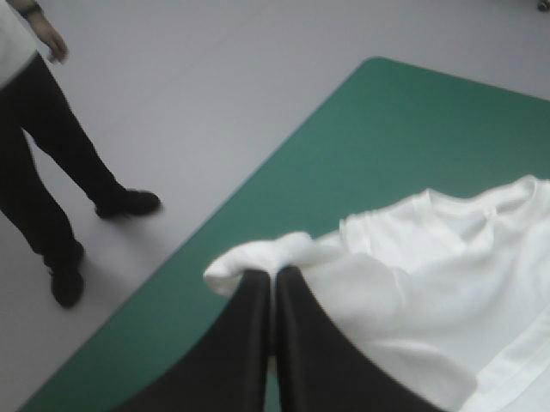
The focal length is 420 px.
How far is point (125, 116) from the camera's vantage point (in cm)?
229.6

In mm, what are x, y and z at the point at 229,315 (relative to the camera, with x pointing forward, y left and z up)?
(89, 9, -27)

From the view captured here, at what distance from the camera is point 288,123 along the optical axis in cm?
196.6

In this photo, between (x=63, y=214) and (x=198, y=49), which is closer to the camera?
(x=63, y=214)

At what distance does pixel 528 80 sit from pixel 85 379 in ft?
6.396

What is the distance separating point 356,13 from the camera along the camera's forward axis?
2.417 m

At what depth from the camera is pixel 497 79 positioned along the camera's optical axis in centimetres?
185.3

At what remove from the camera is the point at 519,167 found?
0.624 m

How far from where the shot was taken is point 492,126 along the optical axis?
2.246 feet

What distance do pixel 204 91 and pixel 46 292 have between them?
3.971 feet

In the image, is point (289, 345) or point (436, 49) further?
point (436, 49)

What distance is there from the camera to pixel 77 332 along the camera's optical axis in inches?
60.59

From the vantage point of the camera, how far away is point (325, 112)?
0.794 m

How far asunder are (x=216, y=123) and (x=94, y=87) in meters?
0.967

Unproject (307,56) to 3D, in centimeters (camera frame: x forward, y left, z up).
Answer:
(225.9, -18.8, 68.5)

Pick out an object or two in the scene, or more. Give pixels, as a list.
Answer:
- white T-shirt (404, 284)

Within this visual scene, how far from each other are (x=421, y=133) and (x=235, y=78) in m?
1.701

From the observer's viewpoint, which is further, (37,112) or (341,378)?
(37,112)
